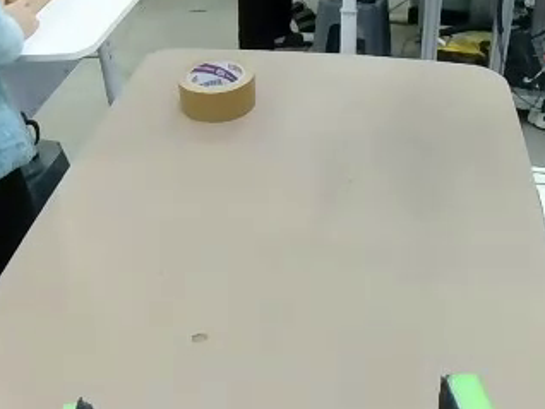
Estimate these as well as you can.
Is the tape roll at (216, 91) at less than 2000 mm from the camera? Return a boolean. True
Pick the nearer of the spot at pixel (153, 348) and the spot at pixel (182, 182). spot at pixel (153, 348)
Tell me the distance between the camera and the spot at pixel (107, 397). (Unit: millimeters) 523
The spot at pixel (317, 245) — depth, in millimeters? 667
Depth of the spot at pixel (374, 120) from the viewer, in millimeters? 847
